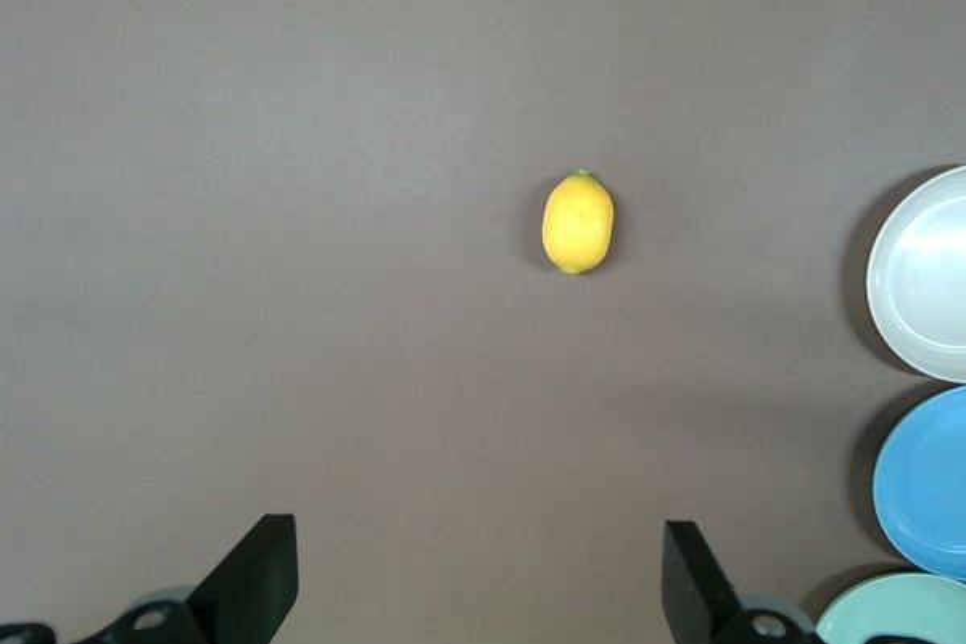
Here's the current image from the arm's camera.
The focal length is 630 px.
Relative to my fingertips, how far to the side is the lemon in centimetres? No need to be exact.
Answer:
right by 6
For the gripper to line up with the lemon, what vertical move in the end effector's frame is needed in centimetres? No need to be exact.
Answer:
up by 12
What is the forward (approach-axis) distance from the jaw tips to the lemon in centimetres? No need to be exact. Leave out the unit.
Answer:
39
